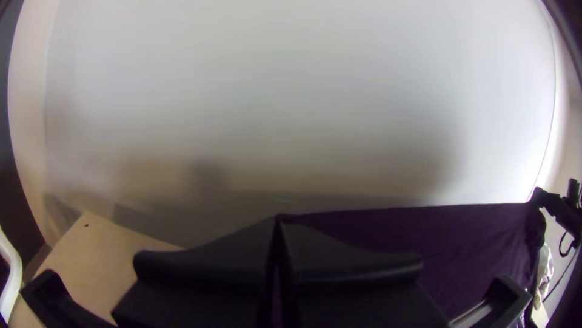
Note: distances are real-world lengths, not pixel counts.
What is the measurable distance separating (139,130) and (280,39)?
263mm

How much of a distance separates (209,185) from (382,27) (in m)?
0.373

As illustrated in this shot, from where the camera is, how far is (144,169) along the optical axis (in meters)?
0.323

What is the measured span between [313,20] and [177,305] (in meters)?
0.310

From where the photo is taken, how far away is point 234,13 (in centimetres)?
22.5

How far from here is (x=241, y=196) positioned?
13.51 inches

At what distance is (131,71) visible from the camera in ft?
0.823

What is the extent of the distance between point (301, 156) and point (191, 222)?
0.238 m

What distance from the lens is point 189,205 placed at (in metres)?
0.353

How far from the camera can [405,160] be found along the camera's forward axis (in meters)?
0.321

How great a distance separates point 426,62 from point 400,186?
23.2 centimetres

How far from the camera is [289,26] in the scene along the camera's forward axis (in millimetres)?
234

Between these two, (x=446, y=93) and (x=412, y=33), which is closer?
(x=412, y=33)

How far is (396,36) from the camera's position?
0.232 m

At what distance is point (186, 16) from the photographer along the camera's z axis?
221 millimetres

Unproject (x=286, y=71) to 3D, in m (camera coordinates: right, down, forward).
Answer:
(0.014, -0.131, 0.263)

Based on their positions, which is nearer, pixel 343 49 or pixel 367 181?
pixel 343 49

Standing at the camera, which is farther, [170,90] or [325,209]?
[325,209]

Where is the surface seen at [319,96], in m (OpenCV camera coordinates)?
(0.061, -0.099, 0.277)

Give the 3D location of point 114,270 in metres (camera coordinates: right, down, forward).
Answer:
(-0.191, 0.122, 0.170)

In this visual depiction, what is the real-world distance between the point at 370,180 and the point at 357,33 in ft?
0.783
